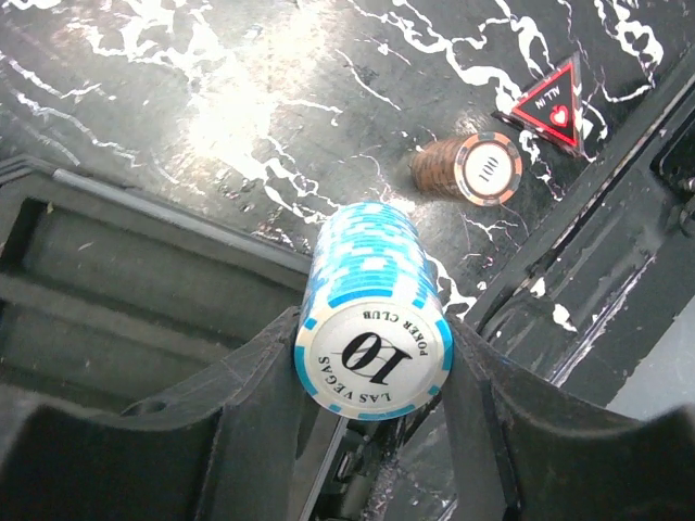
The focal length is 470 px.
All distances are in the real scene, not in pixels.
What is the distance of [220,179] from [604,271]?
0.287 meters

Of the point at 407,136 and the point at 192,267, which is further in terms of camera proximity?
the point at 407,136

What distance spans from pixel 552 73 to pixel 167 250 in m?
0.273

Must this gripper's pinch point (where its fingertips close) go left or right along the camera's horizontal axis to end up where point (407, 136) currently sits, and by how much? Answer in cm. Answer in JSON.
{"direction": "right", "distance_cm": 3.2}

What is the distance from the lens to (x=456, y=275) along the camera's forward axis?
32.6 centimetres

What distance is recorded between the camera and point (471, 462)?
9.4 centimetres

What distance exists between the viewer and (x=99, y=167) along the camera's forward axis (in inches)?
11.06

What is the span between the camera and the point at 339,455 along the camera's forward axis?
12.25 inches

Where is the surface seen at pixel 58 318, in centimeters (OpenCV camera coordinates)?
(-15.3, 3.1, 25.8)

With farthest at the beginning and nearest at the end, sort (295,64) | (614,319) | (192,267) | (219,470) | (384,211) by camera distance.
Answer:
(614,319), (295,64), (192,267), (384,211), (219,470)

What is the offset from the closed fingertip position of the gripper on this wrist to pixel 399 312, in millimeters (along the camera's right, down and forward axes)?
(4, -7, -38)

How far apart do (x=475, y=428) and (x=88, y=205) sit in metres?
0.217

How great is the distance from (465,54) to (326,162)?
0.118 meters

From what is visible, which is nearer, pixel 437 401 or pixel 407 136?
pixel 407 136

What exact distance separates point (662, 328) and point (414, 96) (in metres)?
0.272

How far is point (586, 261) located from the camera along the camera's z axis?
1.133 feet

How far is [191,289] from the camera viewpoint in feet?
0.880

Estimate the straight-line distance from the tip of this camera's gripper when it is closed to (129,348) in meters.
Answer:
0.175

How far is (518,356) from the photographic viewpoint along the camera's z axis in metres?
0.346

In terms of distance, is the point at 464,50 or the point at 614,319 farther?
the point at 614,319

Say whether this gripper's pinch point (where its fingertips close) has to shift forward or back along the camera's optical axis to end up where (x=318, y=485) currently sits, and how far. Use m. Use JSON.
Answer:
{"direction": "forward", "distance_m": 0.121}

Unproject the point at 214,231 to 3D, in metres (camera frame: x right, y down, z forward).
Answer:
(-0.068, -0.015, 0.248)

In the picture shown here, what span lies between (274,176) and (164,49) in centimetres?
9.4

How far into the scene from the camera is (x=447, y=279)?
325 mm

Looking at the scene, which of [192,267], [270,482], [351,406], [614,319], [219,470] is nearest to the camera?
[219,470]

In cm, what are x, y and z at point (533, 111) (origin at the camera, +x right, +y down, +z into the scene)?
(12.7, -10.2, 31.2)

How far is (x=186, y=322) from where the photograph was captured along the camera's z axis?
0.268 metres
